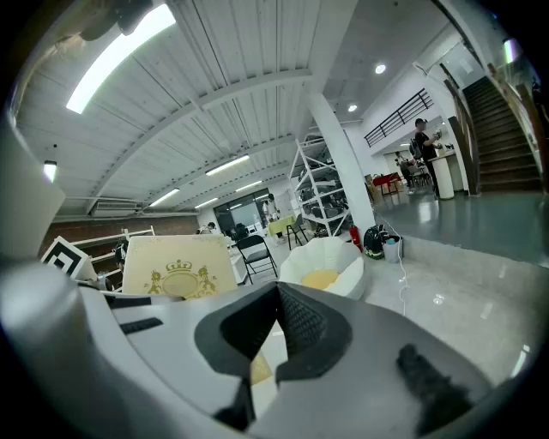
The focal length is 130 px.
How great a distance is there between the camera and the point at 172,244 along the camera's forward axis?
15.5cm

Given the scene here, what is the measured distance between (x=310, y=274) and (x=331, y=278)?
24.0cm

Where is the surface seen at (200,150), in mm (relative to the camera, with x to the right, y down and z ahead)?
(-1797, -1596, 2577)

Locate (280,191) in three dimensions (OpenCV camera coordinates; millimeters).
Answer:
(187, -1301, 6179)

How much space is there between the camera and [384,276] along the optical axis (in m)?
1.13

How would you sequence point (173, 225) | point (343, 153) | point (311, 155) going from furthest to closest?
point (173, 225) → point (311, 155) → point (343, 153)

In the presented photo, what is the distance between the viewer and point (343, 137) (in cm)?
167.3

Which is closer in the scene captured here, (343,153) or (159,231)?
(343,153)

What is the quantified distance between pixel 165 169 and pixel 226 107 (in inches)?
86.95

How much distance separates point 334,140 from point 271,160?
3.36 meters

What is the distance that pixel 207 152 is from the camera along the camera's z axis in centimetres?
276.2

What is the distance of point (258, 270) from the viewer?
8.588 feet

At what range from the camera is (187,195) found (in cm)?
473.7

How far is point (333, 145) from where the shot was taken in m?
1.79

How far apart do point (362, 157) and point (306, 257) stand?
873.7cm

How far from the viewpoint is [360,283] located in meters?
0.93

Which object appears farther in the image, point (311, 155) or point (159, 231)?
point (159, 231)
